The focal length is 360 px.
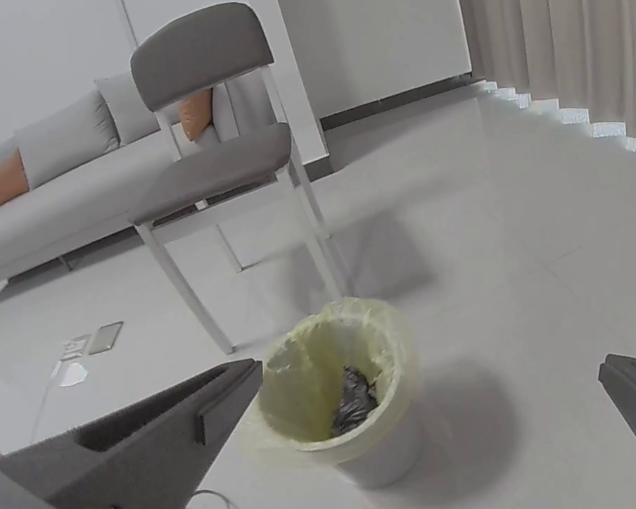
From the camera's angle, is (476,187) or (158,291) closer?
(476,187)

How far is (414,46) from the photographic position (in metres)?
2.015

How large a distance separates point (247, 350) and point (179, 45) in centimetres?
83.2

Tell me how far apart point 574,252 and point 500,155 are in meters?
0.653

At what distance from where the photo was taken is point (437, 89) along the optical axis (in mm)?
2167

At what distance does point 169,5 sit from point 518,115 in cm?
209.0

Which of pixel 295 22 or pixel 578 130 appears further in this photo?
pixel 295 22

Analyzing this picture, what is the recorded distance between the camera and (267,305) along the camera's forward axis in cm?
111.8

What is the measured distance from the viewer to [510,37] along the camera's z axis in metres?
1.483

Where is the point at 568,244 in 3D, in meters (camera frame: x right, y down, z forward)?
(0.638, -0.005, 0.799)

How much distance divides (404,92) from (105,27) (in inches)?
76.71

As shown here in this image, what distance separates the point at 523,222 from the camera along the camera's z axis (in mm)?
943

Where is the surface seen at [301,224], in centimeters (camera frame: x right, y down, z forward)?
(-3.8, -6.5, 83.5)

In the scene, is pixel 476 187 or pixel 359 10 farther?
pixel 359 10

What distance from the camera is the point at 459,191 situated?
3.938 feet

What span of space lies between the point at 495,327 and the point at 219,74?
956 mm

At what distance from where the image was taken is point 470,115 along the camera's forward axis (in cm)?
174.5

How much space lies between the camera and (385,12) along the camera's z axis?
1.907 m

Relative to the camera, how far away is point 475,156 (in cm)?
135.8

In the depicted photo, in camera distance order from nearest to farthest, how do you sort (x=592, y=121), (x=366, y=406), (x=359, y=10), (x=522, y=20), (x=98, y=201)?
(x=366, y=406), (x=592, y=121), (x=522, y=20), (x=98, y=201), (x=359, y=10)

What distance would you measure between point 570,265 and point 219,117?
143.0cm

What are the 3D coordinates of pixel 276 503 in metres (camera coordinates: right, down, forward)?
(-0.099, 0.460, 0.646)

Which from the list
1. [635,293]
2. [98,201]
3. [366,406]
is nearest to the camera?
[366,406]
